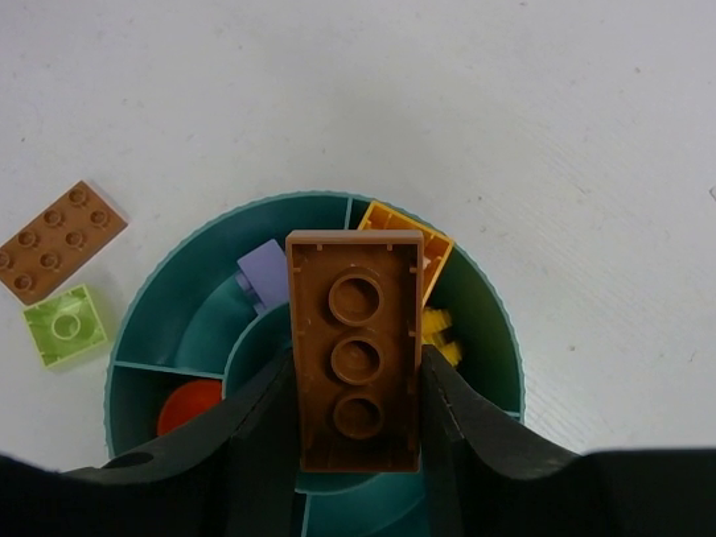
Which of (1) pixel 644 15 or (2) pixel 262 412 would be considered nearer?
(2) pixel 262 412

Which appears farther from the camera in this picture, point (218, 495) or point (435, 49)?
point (435, 49)

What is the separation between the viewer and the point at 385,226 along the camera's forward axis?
18.5 centimetres

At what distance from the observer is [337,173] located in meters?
0.304

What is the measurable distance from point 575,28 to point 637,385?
0.759 feet

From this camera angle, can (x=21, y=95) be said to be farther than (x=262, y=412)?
Yes

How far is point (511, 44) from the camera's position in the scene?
33.3cm

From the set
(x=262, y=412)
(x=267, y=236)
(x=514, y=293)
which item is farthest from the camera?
(x=514, y=293)

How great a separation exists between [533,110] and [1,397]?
336 millimetres

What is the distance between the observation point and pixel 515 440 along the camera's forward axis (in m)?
0.079

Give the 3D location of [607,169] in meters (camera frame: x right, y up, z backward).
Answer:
(0.155, 0.061, -0.319)

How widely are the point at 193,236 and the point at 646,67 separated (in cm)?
31.2

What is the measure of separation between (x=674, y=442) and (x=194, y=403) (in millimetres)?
261

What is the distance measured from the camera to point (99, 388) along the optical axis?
269mm

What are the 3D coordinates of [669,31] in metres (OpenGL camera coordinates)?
(0.209, 0.160, -0.346)

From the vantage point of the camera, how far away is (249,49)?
12.48 inches

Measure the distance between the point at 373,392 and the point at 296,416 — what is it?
2.0 centimetres

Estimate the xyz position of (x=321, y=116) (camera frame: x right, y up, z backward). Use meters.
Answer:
(-0.021, 0.089, -0.311)

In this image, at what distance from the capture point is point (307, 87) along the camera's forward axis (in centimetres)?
31.5

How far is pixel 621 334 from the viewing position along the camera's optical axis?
29.6 cm

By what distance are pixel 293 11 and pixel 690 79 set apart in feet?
0.857

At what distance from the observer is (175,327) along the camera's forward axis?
0.214m

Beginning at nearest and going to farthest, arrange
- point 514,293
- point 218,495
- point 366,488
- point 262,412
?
point 218,495 → point 262,412 → point 366,488 → point 514,293
